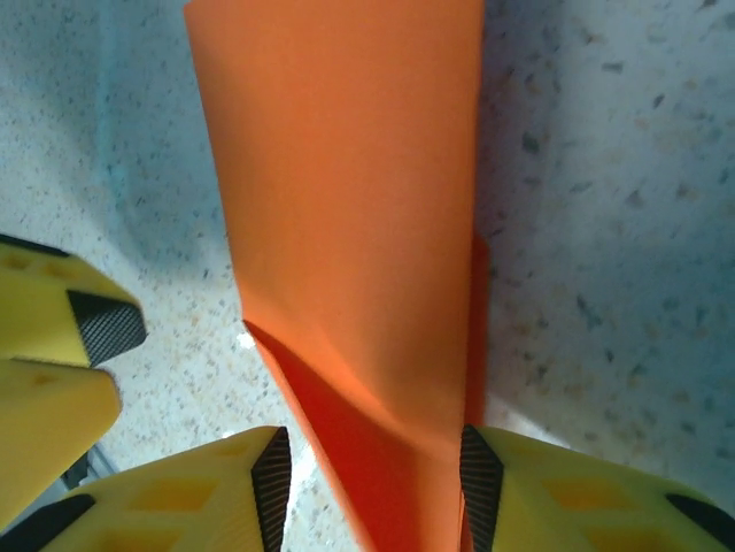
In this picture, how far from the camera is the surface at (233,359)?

16.8cm

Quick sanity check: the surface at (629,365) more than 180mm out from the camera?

no

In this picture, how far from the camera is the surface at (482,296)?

10.0cm

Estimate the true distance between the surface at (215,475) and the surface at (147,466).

1.2cm

